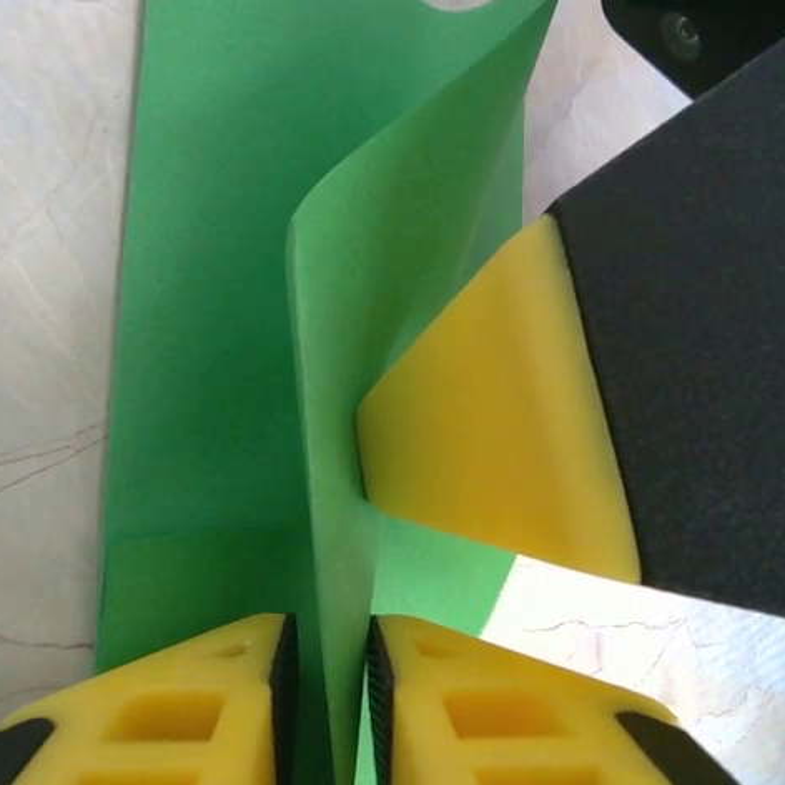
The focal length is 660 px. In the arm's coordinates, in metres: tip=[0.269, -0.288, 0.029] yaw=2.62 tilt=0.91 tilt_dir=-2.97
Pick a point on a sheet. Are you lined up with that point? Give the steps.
Sheet: at (220, 300)
Spot straight below the gripper: (278, 632)
Error right in the image ≈ -0.013 m
Error up in the image ≈ 0.050 m
Image right, in the arm's axes = (cos(yaw), sin(yaw)) = (cos(2.62), sin(2.62)) = (-0.867, 0.498)
Image up, in the arm's axes = (-sin(yaw), cos(yaw)) = (-0.498, -0.867)
Move = error right × image right + error up × image up = -0.013 × (-0.867, 0.498) + 0.050 × (-0.498, -0.867) = (-0.014, -0.050) m
Target = tip + move = (0.269, -0.288) + (-0.014, -0.050) = (0.255, -0.338) m
Length of the move = √((-0.014)² + (-0.050)²) = 0.052 m
Lined up (within 0.02 m)? 0.052 ≥ 0.02, so no
